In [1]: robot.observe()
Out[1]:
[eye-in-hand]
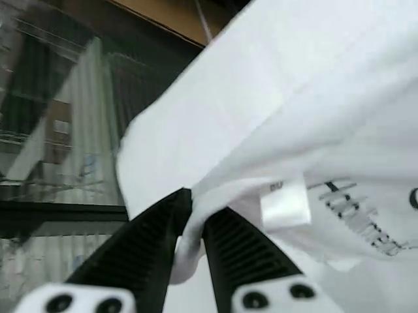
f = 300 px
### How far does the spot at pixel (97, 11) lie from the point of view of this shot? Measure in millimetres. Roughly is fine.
882mm or so.

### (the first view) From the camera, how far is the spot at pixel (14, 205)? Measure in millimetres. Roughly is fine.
468mm from the camera.

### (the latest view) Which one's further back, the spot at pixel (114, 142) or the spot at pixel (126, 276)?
The spot at pixel (114, 142) is more distant.

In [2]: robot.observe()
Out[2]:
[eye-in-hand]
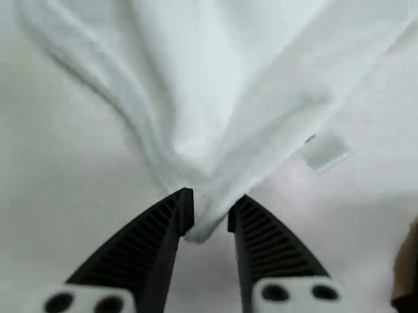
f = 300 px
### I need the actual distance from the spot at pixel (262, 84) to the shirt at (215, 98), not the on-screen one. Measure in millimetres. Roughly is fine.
The distance is about 26mm.

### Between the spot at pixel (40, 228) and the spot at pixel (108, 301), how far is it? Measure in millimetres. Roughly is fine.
I get 160mm.

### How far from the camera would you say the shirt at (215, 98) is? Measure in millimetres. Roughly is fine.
The depth is 154mm.

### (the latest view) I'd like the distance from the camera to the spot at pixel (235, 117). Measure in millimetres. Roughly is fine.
Approximately 157mm.

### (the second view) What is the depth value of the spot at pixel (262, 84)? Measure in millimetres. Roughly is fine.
155mm or so.

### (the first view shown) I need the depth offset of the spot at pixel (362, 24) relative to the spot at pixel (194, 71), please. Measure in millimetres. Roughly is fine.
Around -165mm, I think.

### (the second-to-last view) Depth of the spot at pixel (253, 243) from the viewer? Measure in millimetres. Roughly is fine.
99mm from the camera.

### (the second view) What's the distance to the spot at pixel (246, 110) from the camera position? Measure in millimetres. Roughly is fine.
156mm from the camera.

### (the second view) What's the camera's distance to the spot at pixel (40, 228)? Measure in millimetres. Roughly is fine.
Approximately 205mm.

